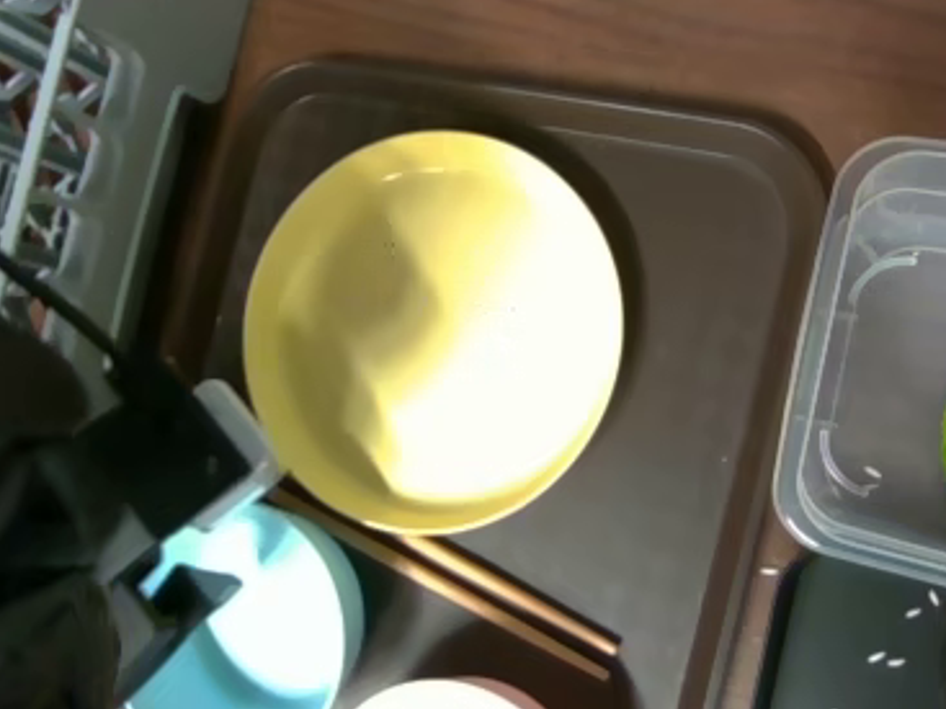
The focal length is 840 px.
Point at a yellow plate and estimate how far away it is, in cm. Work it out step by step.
Location: (436, 297)
Endpoints: (434, 132), (434, 532)
Size in pixels = 532 - 132 = 400 px
True size ≈ 18.6 cm
Depth = focal length × true size / size in pixels = 840 × 18.6 / 400 = 39.1 cm
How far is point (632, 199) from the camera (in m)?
0.386
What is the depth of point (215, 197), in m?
0.445
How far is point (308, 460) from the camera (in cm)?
40.1
